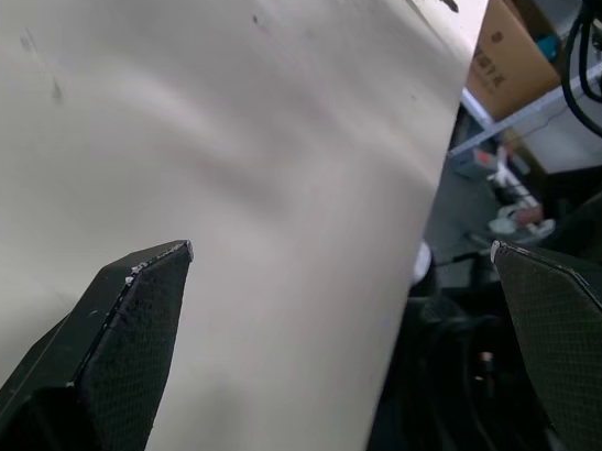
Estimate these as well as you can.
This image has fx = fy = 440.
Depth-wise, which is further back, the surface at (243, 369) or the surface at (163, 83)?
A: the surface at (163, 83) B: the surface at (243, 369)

A

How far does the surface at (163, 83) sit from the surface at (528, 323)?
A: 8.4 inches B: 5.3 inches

B

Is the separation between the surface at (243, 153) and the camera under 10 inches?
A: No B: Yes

B

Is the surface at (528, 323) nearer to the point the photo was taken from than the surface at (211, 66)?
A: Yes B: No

A

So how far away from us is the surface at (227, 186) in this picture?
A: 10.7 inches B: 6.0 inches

B

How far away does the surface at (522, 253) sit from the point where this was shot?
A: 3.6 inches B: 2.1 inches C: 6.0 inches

A

